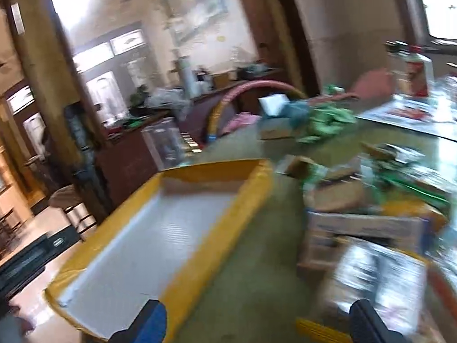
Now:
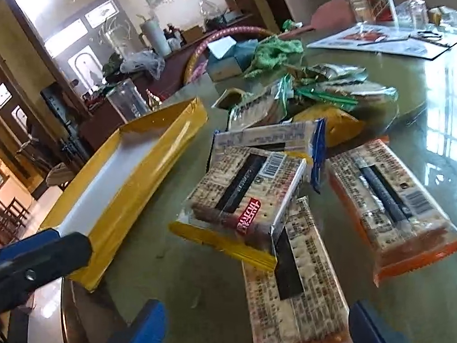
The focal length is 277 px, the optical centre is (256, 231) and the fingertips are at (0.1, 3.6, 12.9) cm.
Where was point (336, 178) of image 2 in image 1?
[443, 280]
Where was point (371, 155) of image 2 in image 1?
out of view
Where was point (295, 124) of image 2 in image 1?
[402, 219]
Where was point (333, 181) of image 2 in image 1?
[436, 281]
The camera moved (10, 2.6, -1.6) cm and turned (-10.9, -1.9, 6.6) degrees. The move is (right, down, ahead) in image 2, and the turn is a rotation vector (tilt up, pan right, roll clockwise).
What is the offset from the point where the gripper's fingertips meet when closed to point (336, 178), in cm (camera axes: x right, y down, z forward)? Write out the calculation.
Same point in image 1: (443, 280)
Lens distortion: too large to triangulate
Estimated depth ≈ 20.2 cm
Right of the camera ≈ 6.1 cm
Down from the camera ≈ -4.0 cm
Offset = (right, down, depth) - fingertips = (6.1, -4.0, 20.2) - (0.1, 3.6, 12.9) = (6.0, -7.6, 7.3) cm
Between the fingers? no
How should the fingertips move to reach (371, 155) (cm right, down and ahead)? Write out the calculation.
Same point in image 1: out of view, so can't triangulate
Estimated depth ≈ 19.9 cm
Right of the camera ≈ 9.1 cm
Down from the camera ≈ -6.0 cm
Offset = (right, down, depth) - fingertips = (9.1, -6.0, 19.9) - (0.1, 3.6, 12.9) = (9.0, -9.6, 7.0) cm
Between the fingers? no
